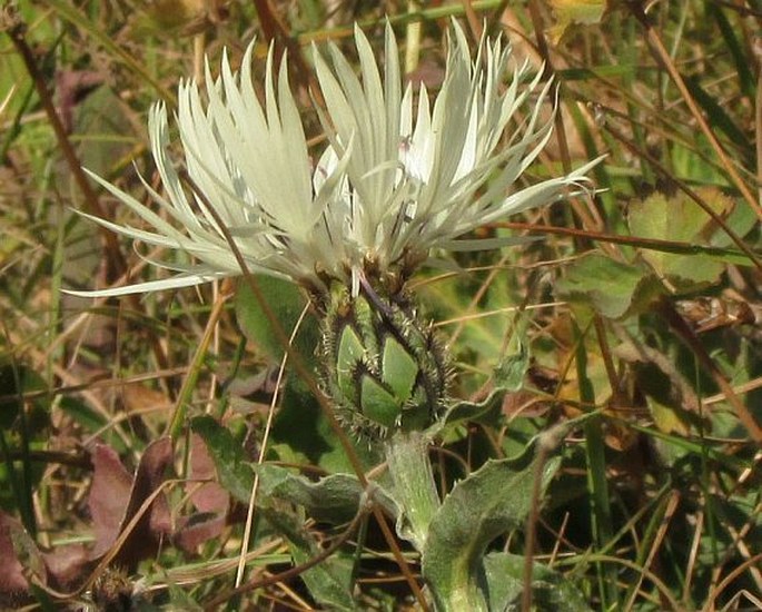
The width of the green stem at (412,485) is 0.4 cm.
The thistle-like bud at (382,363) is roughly 1.3 cm across.
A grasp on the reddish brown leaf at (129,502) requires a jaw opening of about 1.0 cm.
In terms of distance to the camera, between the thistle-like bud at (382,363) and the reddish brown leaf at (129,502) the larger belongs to the reddish brown leaf.
